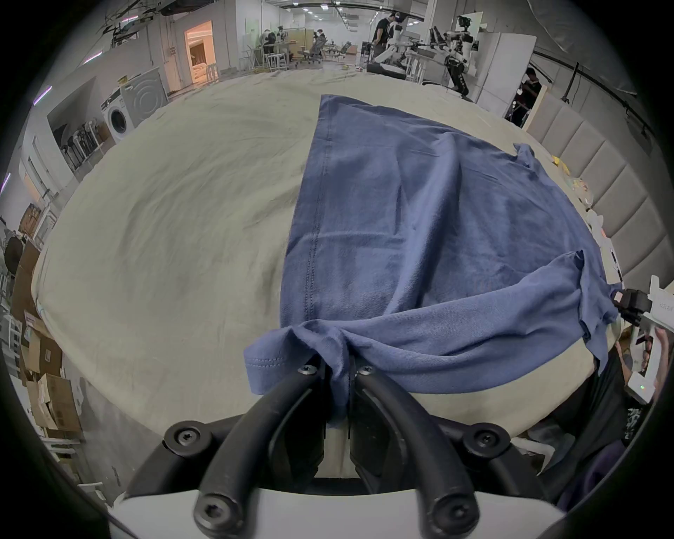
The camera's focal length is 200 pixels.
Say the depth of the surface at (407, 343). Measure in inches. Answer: 5 inches
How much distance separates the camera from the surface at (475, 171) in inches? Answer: 8 inches
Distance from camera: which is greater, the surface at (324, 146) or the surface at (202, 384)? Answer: the surface at (324, 146)
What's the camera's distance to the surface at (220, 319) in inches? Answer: 5 inches
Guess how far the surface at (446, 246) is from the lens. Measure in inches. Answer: 6 inches
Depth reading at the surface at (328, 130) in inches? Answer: 8 inches
